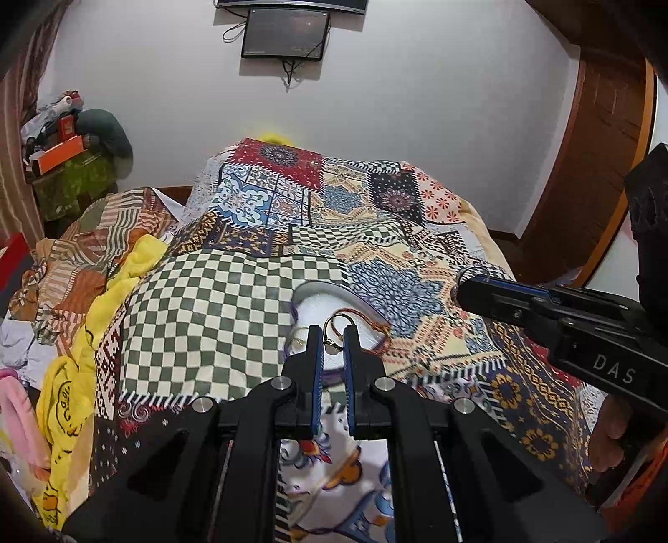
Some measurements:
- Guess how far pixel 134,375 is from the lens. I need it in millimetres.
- About 174 mm
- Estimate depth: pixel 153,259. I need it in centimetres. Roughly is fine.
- About 39 cm
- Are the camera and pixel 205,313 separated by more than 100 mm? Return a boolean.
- True
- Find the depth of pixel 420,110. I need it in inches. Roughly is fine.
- About 47 in
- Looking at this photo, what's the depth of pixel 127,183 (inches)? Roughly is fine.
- About 46 in
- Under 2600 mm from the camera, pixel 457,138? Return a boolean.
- True
